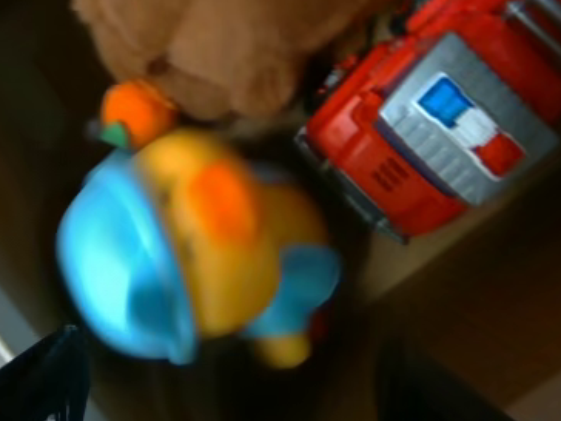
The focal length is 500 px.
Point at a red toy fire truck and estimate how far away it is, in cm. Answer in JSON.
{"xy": [426, 133], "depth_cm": 12.3}
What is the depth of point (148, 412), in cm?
13.9
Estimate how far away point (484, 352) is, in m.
0.133
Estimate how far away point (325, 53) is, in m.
0.161
